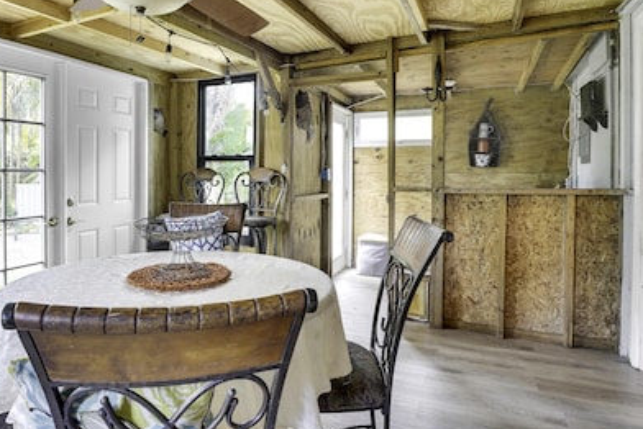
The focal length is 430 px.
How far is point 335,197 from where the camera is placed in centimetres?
533

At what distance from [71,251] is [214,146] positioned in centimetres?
176

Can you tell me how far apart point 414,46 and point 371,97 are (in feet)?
6.64

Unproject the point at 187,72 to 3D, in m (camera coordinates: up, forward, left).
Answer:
(1.50, 4.27, 1.42)

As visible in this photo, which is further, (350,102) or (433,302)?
(350,102)

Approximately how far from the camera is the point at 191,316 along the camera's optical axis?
0.74 m

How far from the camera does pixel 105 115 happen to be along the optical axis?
3580mm

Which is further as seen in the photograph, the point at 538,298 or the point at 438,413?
the point at 538,298

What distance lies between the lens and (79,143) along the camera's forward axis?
10.9ft

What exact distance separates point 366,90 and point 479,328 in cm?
294

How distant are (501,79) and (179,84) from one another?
3.44 m

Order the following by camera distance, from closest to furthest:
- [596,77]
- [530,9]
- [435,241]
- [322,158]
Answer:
1. [435,241]
2. [530,9]
3. [596,77]
4. [322,158]

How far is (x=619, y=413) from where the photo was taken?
2507 millimetres

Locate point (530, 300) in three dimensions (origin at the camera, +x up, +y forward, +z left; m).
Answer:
(-0.60, 3.46, -1.47)

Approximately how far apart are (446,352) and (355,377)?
65.4 inches

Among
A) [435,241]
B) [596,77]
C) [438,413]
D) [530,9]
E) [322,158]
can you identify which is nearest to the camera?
[435,241]

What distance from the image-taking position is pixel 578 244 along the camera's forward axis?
10.7ft

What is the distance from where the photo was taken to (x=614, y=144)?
3340 mm

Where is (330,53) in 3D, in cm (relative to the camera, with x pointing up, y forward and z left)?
(146, 378, -6)

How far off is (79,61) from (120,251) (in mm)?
1724

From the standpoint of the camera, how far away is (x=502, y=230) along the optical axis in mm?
3417

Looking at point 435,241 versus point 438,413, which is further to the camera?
point 438,413

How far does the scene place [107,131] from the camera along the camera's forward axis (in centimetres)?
361
